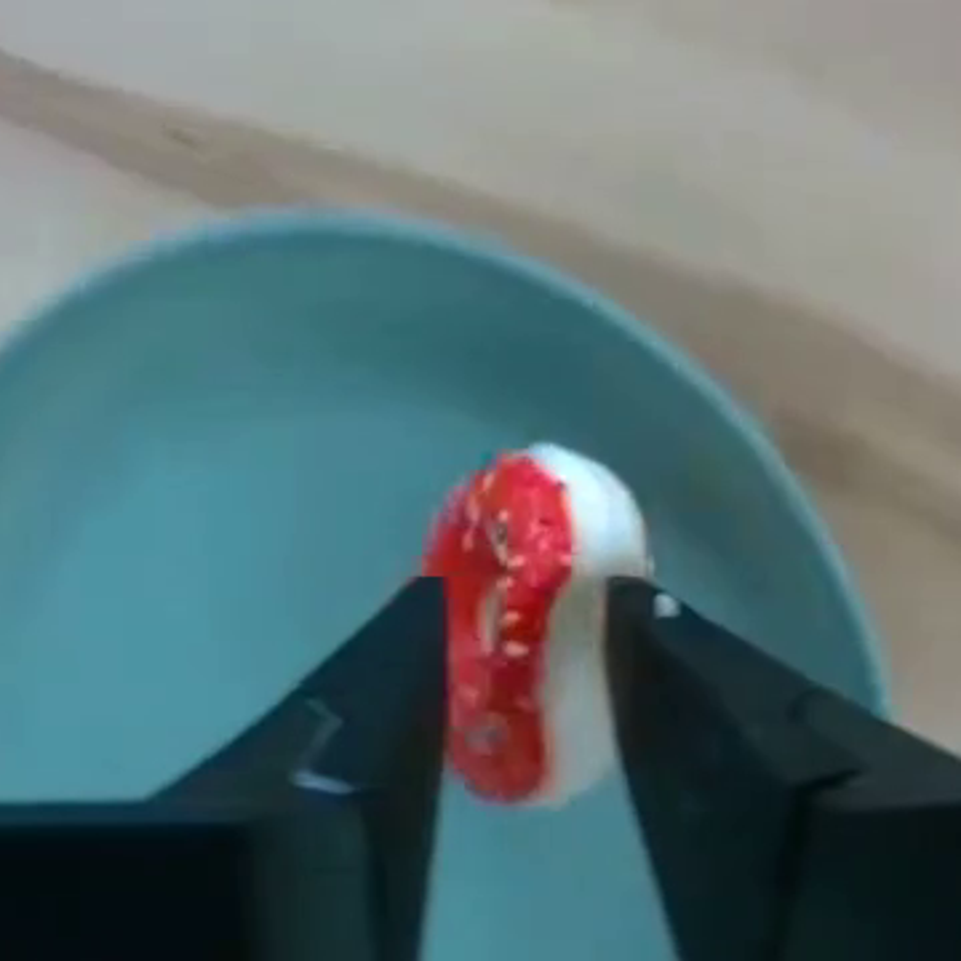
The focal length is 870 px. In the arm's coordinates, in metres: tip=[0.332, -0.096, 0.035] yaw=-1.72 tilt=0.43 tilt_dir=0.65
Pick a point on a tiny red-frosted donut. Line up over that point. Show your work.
Tiny red-frosted donut: at (513, 628)
Spot straight below the gripper: (544, 624)
Offset right in the picture ≈ -0.003 m
Offset up in the picture ≈ 0.001 m
Picture right, in the arm's axes = (cos(yaw), sin(yaw)) = (cos(-1.72), sin(-1.72)) = (-0.149, -0.989)
Picture up, in the arm's axes = (-sin(yaw), cos(yaw)) = (0.989, -0.149)
Move = offset right × picture right + offset up × picture up = -0.003 × (-0.149, -0.989) + 0.001 × (0.989, -0.149) = (0.001, 0.003) m
Goal = tip + move = (0.332, -0.096) + (0.001, 0.003) = (0.333, -0.093) m
Length of the move = √(0.001² + 0.003²) = 0.003 m
Lined up to begin with (within 0.02 m)? 0.003 < 0.02, so yes
